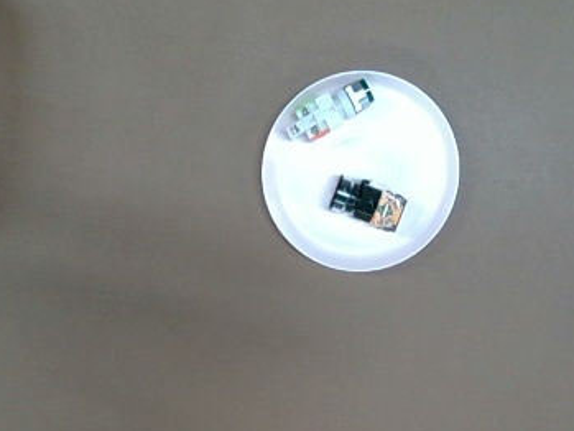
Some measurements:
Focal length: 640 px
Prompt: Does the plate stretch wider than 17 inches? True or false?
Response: False.

